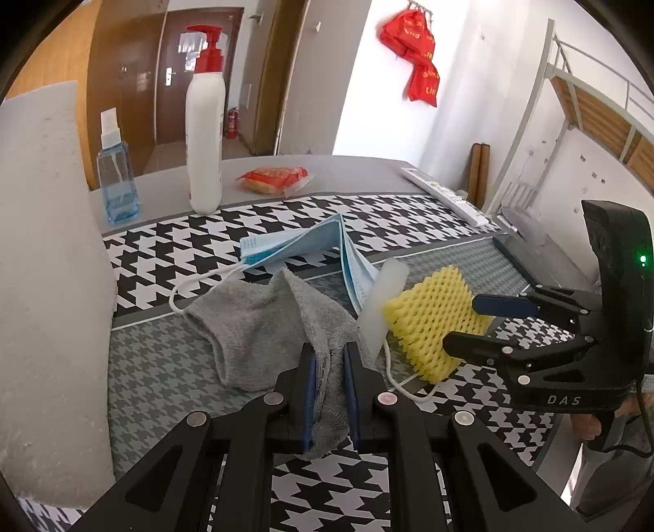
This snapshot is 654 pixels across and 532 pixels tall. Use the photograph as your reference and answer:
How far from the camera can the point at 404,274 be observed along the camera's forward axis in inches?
7.85

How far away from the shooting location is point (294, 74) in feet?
4.39

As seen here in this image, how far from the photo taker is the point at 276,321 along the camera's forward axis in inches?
5.47

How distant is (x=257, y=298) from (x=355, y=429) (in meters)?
0.10

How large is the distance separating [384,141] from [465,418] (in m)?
1.57

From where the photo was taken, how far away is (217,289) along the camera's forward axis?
0.490ft

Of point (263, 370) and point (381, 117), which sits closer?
point (263, 370)

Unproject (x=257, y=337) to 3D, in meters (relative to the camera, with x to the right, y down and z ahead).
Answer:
(-0.040, 0.030, 0.137)

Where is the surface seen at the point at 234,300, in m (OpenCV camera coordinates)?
(-0.057, 0.009, 0.144)

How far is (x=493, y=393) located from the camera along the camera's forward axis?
0.497 feet

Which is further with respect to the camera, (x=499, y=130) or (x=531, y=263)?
(x=499, y=130)

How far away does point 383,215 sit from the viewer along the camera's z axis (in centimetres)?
30.4

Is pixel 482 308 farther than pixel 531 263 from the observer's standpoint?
No

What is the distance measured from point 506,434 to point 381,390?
0.460 ft

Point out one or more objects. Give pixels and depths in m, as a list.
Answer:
- grey knitted sock (262,327): 0.138 m

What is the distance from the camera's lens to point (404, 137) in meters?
1.34

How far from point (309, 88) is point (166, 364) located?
1.72 m

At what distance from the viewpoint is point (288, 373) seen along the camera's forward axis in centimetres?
9.3
